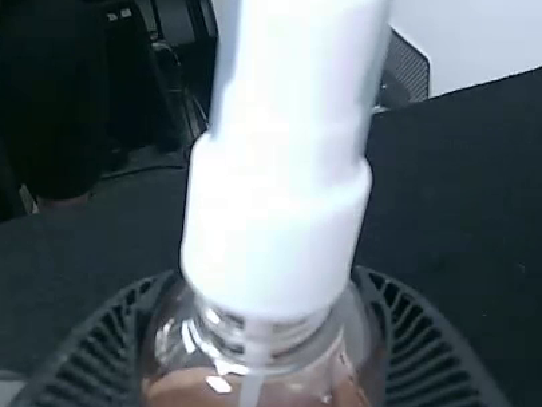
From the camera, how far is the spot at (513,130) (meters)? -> Close to 0.307 m.
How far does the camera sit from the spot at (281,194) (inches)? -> It's roughly 3.7 in from the lens.
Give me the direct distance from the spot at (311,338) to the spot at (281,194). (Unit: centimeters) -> About 2.8 cm apart.
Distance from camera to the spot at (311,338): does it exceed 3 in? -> Yes.
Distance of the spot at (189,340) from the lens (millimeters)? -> Around 109 mm.
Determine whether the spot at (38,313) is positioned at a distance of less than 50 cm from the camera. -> Yes.
